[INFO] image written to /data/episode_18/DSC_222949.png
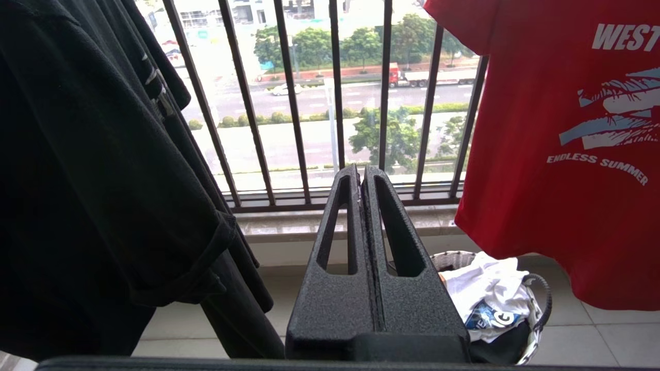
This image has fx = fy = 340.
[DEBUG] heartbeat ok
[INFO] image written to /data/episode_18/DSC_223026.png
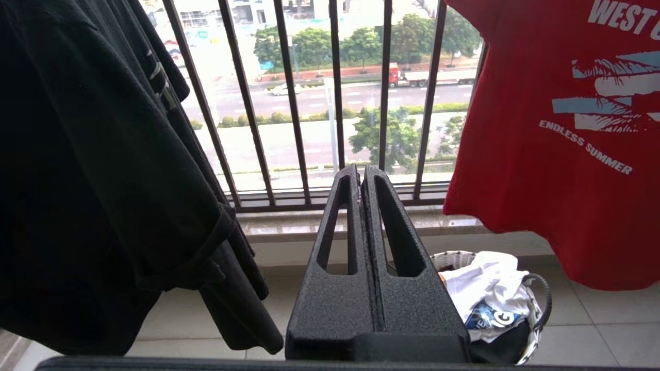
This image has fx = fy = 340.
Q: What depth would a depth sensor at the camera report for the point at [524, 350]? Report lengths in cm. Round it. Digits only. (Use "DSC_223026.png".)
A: 77
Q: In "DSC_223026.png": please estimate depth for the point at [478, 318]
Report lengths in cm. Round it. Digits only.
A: 81
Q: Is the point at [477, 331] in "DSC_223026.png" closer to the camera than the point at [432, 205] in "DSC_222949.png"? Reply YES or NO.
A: YES
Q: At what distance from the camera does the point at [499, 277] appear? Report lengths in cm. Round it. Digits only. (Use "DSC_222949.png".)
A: 87
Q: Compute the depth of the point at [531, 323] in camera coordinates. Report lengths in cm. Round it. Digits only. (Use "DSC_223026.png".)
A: 80
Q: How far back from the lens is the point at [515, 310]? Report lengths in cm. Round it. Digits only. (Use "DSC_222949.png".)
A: 82
